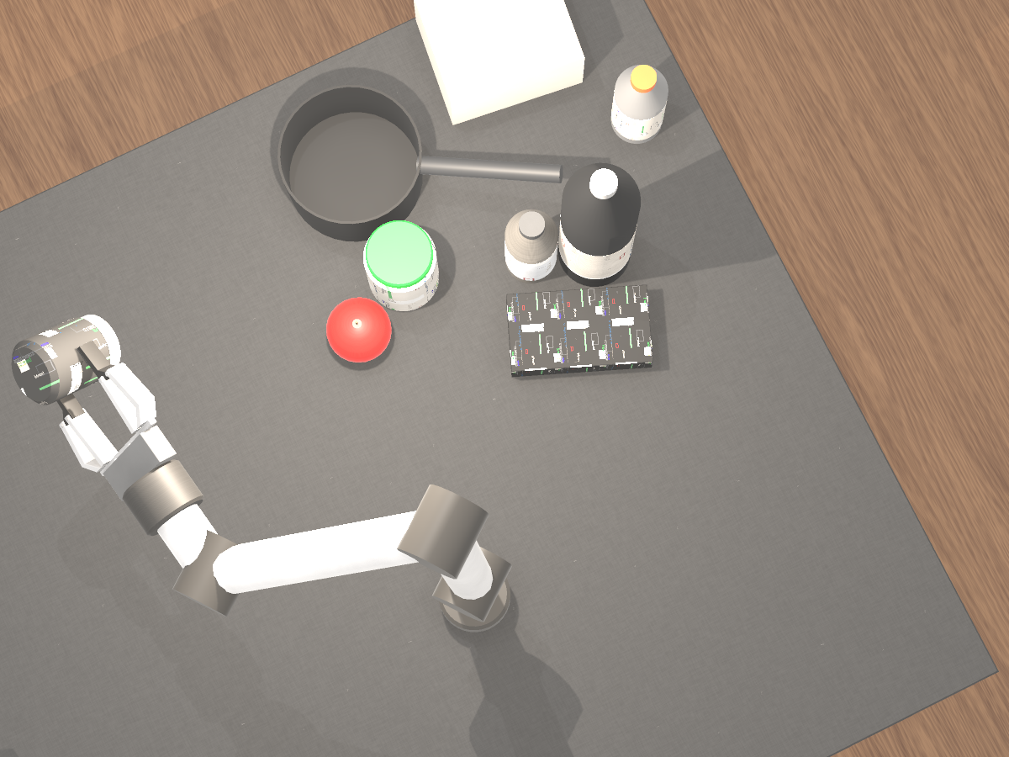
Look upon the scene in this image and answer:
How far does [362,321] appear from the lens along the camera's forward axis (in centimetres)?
277.1

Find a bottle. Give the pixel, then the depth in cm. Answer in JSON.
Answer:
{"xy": [530, 246], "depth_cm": 271.9}

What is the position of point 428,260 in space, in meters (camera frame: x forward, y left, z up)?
(2.728, 0.088, 0.136)

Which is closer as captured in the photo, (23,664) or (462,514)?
(462,514)

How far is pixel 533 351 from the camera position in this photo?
280.0 cm

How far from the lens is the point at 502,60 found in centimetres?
280.4

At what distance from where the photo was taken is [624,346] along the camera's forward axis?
9.187 ft

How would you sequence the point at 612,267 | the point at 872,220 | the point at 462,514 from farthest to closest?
the point at 872,220
the point at 612,267
the point at 462,514

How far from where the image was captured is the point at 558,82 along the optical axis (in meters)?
2.87

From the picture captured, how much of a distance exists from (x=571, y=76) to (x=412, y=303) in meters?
0.34

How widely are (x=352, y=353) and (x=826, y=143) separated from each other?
3.593ft

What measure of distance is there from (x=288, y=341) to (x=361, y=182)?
8.46 inches

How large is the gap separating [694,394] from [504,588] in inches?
12.91

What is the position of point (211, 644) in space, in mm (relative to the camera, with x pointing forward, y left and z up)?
(2771, 343, -312)

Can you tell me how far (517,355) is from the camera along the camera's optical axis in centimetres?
279.9

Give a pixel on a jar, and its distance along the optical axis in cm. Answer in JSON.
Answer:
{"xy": [60, 360], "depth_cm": 242.4}

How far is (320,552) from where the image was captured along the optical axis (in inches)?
91.64

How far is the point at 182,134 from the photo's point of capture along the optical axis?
9.476ft

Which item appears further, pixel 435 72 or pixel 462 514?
pixel 435 72
